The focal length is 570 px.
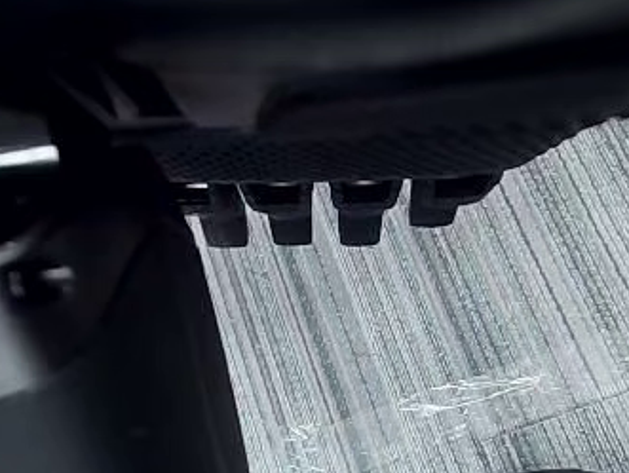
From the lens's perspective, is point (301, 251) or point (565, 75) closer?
point (565, 75)

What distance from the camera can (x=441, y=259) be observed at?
62.4cm

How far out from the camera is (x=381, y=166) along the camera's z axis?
8.0cm

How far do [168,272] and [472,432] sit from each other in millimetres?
573

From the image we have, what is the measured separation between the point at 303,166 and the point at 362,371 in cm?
56.0

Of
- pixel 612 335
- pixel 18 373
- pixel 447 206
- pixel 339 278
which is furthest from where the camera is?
pixel 339 278

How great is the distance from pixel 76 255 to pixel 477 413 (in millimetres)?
583

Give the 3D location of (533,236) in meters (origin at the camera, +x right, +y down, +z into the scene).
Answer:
(0.227, 0.001, 0.606)

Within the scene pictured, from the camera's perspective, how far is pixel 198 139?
0.213ft

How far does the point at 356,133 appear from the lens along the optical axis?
0.068m

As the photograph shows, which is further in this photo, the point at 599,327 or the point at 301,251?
the point at 301,251

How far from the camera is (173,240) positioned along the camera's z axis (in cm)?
6.4

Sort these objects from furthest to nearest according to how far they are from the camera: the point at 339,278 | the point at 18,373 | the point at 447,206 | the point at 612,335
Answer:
the point at 339,278, the point at 612,335, the point at 447,206, the point at 18,373

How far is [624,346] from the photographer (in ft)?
1.823

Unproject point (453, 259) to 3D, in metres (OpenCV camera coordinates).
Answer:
(0.149, 0.026, 0.620)

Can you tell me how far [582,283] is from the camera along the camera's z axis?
58.1 cm

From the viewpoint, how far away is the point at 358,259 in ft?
2.124

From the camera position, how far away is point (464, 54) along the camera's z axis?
0.181ft

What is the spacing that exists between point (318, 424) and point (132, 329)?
59.1cm

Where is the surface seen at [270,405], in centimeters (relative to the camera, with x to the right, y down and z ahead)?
(-4.9, 19.0, 62.8)

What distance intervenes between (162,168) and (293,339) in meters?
0.585

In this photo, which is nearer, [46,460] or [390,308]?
[46,460]

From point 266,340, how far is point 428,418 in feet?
0.652
